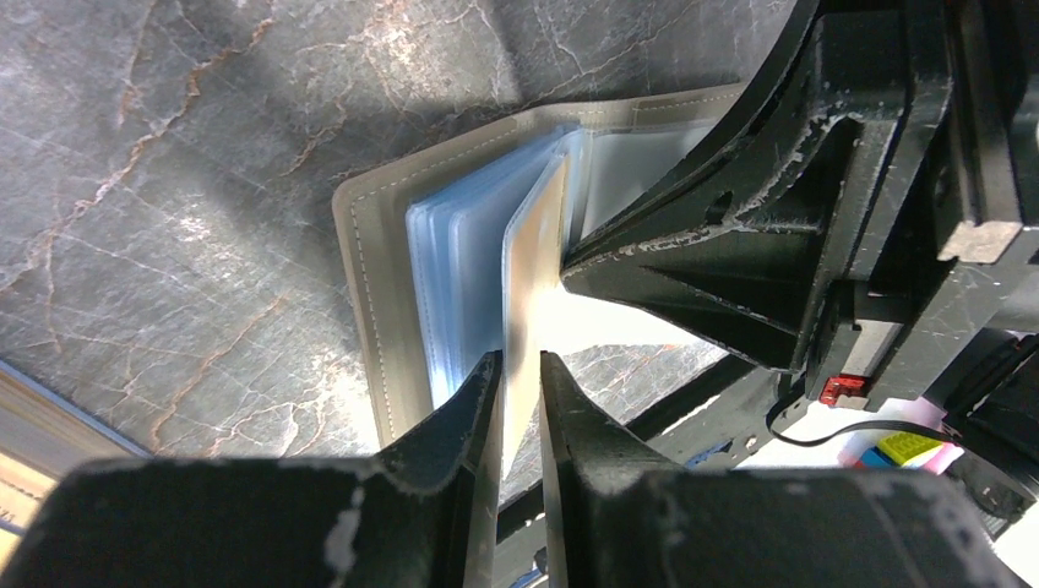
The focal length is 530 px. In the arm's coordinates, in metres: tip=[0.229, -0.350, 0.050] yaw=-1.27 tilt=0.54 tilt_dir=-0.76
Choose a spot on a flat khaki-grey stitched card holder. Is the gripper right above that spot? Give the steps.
Flat khaki-grey stitched card holder: pixel (363, 270)
Where the gripper would land: (512, 350)
Gap right in the image ≈ -0.031 m
Gap up in the image ≈ 0.016 m
Image right, in the arm's axes = (cos(yaw), sin(yaw)) = (cos(-1.27), sin(-1.27)) = (0.296, -0.955)
Image up, in the arm's axes = (-sin(yaw), cos(yaw)) = (0.955, 0.296)
Move = gap right × image right + gap up × image up = -0.031 × (0.296, -0.955) + 0.016 × (0.955, 0.296) = (0.006, 0.034) m
Goal = tip + move = (0.229, -0.350) + (0.006, 0.034) = (0.235, -0.316) m
Distance to move = √(0.006² + 0.034²) = 0.035 m
Lined up (within 0.02 m)? 0.035 ≥ 0.02, so no
